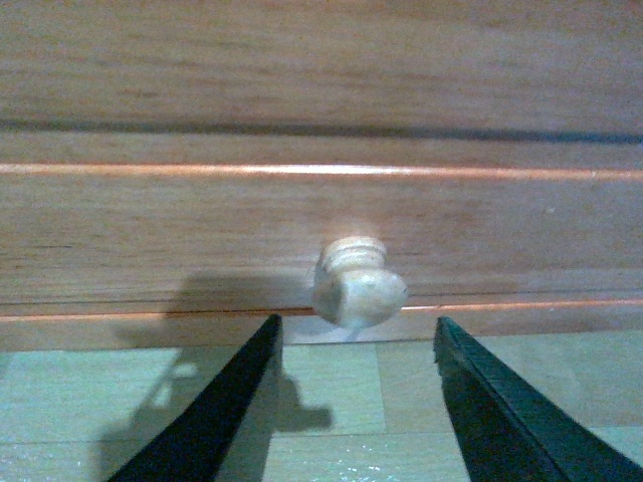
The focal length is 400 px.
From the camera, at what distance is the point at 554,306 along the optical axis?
0.158 meters

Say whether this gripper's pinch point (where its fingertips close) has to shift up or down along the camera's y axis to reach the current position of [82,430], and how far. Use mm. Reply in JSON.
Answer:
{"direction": "down", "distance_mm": 152}

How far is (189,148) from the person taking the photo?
7.3 centimetres

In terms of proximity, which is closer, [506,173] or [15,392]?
[506,173]

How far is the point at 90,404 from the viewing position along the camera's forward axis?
1.273 feet

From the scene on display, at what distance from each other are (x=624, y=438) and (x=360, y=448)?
0.274 meters

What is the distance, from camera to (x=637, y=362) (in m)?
0.459

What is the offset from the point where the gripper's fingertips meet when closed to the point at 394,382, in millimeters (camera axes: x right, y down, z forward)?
(69, 122, 324)

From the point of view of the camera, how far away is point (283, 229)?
94 mm

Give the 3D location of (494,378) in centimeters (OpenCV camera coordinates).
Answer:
(3.3, 2.5, 7.6)

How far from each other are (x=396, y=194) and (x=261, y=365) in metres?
0.045

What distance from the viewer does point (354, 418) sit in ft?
1.315

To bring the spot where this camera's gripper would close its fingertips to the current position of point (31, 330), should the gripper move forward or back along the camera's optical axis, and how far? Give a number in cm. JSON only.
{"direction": "forward", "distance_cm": 4.9}

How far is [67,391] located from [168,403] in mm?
100

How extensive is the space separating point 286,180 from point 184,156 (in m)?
0.020

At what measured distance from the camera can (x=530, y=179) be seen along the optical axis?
8.5 centimetres

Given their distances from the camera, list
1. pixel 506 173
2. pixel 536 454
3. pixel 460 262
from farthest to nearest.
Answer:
pixel 460 262, pixel 506 173, pixel 536 454

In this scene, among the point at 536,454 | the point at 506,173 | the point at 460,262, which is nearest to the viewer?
the point at 536,454

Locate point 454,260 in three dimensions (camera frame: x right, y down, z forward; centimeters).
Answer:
(3.8, 0.4, 11.4)

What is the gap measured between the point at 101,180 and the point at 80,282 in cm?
5.3

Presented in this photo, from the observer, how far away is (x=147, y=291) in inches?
4.85

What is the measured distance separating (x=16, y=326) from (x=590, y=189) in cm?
18.7

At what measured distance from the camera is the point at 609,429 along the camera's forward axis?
0.412m

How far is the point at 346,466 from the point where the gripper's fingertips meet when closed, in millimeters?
330

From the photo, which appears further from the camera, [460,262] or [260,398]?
[460,262]

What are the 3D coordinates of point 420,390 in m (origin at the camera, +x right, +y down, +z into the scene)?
(0.105, 0.151, 0.422)
